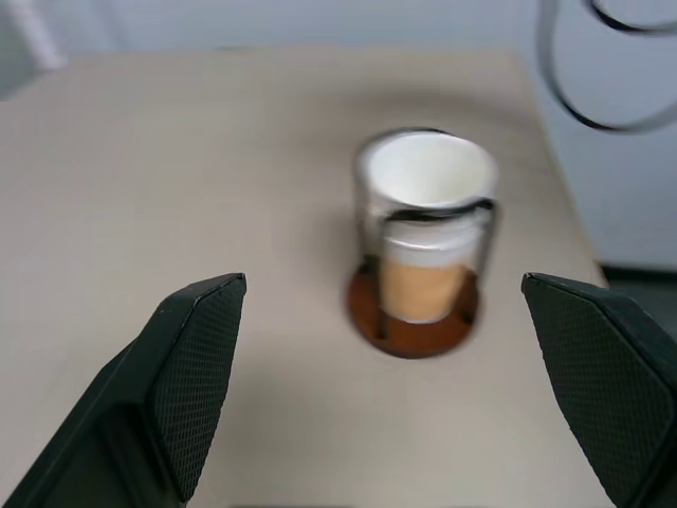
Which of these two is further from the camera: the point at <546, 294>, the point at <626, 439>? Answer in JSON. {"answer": "point at <546, 294>"}
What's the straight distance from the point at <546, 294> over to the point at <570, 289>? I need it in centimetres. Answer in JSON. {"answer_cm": 0.9}
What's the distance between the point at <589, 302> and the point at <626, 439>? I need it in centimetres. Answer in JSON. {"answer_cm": 2.3}
